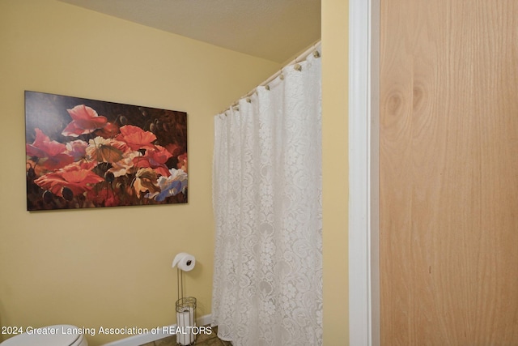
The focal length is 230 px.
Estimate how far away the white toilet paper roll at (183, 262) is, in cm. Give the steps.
Edges: (172, 262), (195, 262)
Actual size ≈ 18.0 cm
Size in the image = 195 − 172 = 23 px
Depth = focal length × actual size ÷ size in the image = 230 × 18.0 ÷ 23 = 180.0 cm
